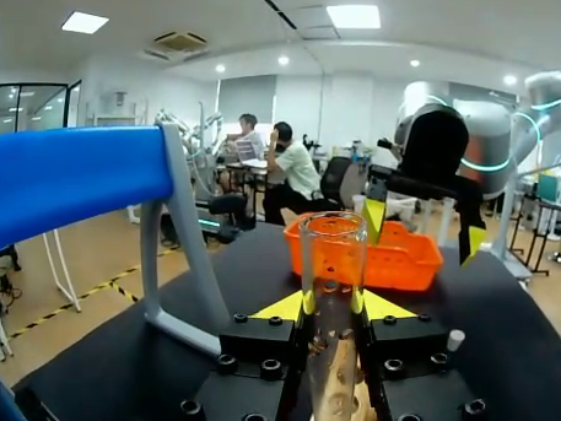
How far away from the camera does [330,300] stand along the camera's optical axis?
3.15 inches

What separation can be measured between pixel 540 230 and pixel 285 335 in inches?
154.45

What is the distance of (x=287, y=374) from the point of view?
66 mm

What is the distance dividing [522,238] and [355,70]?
4243 millimetres

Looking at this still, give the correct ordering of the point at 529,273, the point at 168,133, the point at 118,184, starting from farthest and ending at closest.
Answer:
the point at 529,273
the point at 168,133
the point at 118,184

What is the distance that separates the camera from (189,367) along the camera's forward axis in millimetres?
264

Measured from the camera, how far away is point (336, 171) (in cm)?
258.9

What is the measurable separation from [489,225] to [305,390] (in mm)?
4189

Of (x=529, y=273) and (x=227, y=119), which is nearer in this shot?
(x=529, y=273)

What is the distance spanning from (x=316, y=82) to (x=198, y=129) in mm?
3051

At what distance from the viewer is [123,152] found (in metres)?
0.188

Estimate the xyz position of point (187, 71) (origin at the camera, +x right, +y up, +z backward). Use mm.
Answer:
(-2111, 2842, -4728)

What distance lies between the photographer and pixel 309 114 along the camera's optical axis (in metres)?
5.133

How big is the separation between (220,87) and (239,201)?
482.4 centimetres

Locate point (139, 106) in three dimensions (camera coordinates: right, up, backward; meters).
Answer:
(-2.729, 1.841, -4.081)

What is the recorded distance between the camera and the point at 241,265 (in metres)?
0.532

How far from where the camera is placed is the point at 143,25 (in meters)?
2.517

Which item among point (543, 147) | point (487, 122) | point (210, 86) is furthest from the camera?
point (210, 86)

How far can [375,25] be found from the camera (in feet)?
8.202

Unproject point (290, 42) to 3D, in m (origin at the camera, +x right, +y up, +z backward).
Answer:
(0.042, 2.570, -3.419)

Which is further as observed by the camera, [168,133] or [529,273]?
[529,273]

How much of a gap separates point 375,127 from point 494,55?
2.720 meters
